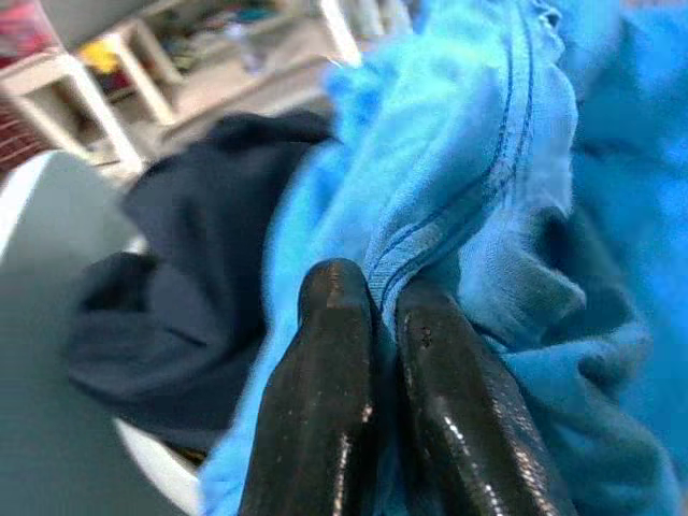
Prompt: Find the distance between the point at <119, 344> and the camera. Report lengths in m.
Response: 0.198

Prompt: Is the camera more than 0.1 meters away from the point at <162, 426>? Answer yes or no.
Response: Yes

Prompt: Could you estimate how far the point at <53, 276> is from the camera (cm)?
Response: 26.3

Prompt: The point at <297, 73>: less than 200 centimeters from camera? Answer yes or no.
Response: Yes

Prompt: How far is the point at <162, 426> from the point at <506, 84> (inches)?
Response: 6.9

